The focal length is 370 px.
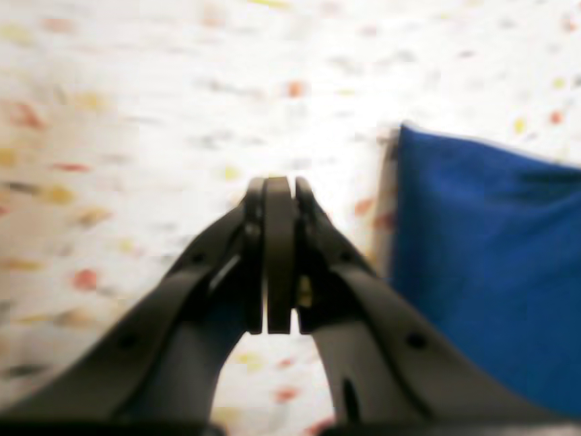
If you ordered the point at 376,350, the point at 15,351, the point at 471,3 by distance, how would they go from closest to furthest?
the point at 376,350, the point at 15,351, the point at 471,3

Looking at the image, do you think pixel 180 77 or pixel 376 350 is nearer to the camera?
pixel 376 350

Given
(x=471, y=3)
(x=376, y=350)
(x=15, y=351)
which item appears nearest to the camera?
(x=376, y=350)

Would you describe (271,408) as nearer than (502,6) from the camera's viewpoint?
Yes

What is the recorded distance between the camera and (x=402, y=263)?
23.2 cm

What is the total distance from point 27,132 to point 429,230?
0.245 meters

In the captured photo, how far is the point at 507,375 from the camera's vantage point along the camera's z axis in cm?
23.4

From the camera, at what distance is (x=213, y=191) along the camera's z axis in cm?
21.7

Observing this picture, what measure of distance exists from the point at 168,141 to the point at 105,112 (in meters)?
0.039

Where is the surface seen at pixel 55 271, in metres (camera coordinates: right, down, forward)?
(-0.134, 0.030, 0.202)

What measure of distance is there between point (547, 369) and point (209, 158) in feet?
0.823

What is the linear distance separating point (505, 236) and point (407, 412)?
22.1 cm

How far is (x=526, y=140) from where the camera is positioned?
0.246 m

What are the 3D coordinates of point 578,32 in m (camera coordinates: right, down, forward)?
(0.198, -0.128, 0.259)

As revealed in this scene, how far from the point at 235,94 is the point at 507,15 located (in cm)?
19.2

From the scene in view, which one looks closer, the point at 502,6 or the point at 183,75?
the point at 183,75

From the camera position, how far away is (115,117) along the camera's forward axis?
0.687ft

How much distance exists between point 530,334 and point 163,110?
0.269 m

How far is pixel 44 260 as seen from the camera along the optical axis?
0.201 metres

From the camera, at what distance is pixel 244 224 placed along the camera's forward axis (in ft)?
0.320

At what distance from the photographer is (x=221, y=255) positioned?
0.087 metres

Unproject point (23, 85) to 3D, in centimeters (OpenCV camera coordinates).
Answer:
(-15.2, -7.6, 20.2)

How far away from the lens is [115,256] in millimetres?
207
